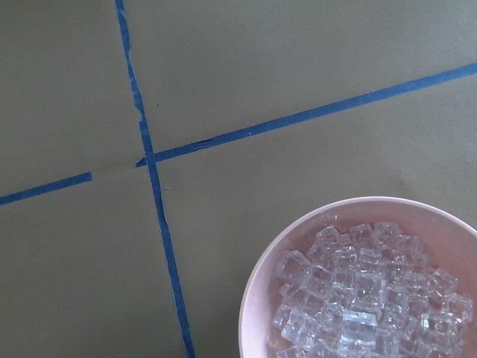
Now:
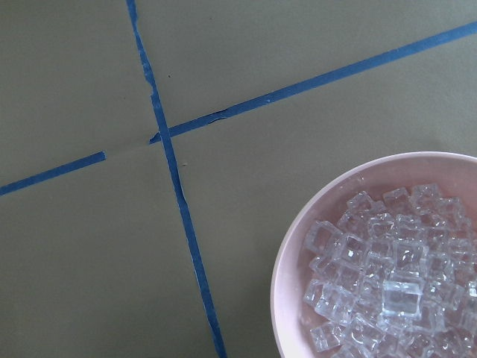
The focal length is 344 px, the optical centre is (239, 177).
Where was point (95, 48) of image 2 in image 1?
[89, 73]
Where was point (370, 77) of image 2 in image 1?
[344, 117]
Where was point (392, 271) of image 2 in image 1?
[353, 301]
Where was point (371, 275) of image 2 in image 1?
[334, 303]
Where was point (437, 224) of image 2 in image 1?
[396, 258]
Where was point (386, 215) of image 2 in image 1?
[350, 248]
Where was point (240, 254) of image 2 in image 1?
[216, 277]
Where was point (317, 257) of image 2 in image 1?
[287, 284]
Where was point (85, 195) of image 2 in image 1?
[70, 213]
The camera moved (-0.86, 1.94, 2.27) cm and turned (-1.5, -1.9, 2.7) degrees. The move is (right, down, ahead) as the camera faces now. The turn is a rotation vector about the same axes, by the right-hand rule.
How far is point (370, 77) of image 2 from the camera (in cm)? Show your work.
Match in image 1: (344, 117)
Lens distortion: small
Without the rotation = (344, 117) rotated by (1.5, 1.9, -2.7) degrees = (354, 102)
Parallax in y = 102 - 77 = 25 px
Pixels from centre = 102 - 177 = -75 px
Depth = (focal length * move down - pixels from centre * move ahead) / parallax = (344 * 1.94 - (-75) * 2.27) / 25 = (667.36 - (-170.25)) / 25 = 837.61 / 25 = 33.5 cm
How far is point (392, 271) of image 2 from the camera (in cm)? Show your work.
Match in image 1: (353, 301)
Lens distortion: small
Without the rotation = (353, 301) rotated by (1.5, 1.9, -2.7) degrees = (370, 287)
Parallax in x = 370 - 392 = -22 px
Pixels from centre = 370 - 239 = 131 px
Depth = (focal length * move right - pixels from centre * move ahead) / parallax = (344 * (-0.86) - 131 * 2.27) / (-22) = (-295.84 - 297.37) / (-22) = -593.21 / (-22) = 27.0 cm
